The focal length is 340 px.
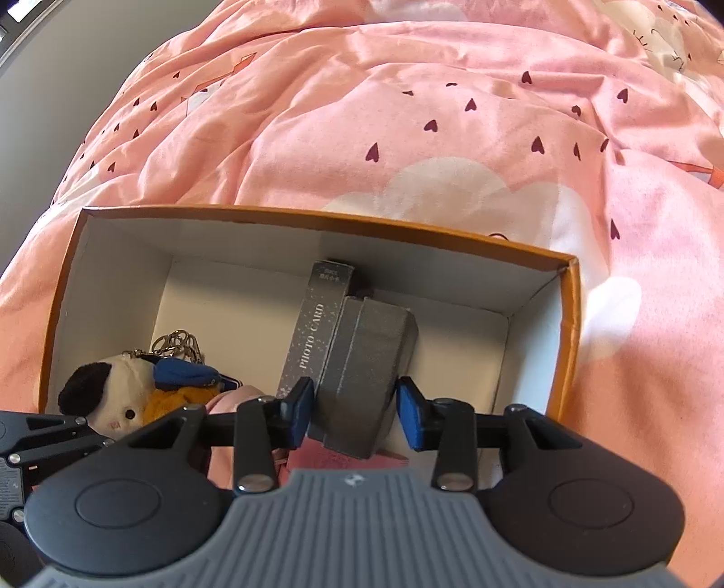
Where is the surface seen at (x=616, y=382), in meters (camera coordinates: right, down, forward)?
(0.137, 0.042, 0.137)

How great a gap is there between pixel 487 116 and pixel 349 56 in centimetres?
18.5

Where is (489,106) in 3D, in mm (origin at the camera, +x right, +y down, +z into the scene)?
(94, -141, 198)

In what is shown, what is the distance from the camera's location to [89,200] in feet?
0.817

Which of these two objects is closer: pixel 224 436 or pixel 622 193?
pixel 224 436

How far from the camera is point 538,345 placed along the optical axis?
130 millimetres

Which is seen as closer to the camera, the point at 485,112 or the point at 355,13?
the point at 485,112

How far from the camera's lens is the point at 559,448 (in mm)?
65

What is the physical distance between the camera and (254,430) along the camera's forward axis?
0.077m

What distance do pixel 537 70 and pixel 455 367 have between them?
0.863 ft

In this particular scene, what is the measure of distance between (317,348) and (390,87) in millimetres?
216

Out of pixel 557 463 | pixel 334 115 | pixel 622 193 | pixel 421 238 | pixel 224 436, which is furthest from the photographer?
pixel 334 115

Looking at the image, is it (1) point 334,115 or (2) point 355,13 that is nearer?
(1) point 334,115

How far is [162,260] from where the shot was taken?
256mm

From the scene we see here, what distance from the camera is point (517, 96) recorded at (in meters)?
0.208

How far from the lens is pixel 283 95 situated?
271 millimetres

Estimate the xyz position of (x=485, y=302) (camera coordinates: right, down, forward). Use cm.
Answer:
(7.3, -0.1, 18.4)

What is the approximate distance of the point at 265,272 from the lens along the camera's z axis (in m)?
0.243

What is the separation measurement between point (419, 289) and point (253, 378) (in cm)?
13.0

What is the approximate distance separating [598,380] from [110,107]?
61.7 centimetres

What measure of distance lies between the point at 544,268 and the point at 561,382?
0.042m

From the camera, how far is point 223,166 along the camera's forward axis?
0.851 ft

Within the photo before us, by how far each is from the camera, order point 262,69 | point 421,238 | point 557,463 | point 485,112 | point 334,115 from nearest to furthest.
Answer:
point 557,463 → point 421,238 → point 485,112 → point 334,115 → point 262,69
